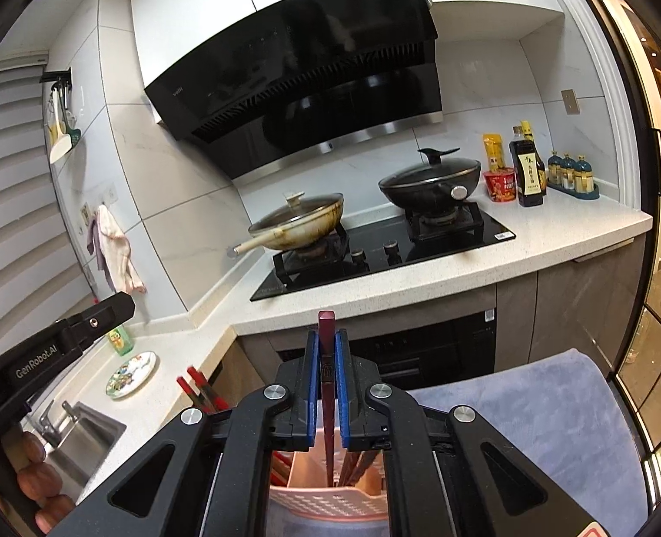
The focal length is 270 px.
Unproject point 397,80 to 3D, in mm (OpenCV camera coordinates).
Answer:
(226, -631, 723)

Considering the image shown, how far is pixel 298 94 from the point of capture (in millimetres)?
765

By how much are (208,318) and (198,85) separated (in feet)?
2.424

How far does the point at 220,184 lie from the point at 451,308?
96.9 centimetres

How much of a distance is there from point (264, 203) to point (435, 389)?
40.38 inches

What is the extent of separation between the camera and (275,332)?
2.250 ft

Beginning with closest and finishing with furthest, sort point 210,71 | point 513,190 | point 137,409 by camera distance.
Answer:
point 137,409 → point 210,71 → point 513,190

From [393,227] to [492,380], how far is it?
66.4cm

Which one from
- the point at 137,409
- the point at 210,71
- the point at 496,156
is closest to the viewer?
the point at 137,409

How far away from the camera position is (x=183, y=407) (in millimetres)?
446

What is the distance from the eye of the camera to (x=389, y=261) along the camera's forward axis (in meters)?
0.692

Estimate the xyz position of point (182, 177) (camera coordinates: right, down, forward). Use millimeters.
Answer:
(-512, -317, 796)

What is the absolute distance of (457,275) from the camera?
20.82 inches

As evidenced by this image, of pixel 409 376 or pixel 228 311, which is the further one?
pixel 228 311

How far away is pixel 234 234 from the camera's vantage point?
104.9 centimetres

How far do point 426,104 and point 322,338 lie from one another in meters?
0.980

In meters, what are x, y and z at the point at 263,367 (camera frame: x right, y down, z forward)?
(-0.202, 0.297, 0.756)

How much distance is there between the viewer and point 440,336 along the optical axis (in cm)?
61.6

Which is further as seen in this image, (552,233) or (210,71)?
(210,71)

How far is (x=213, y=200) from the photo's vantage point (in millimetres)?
951

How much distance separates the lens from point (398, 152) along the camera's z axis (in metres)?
0.975

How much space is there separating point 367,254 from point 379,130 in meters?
0.493

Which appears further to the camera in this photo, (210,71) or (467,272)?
(210,71)
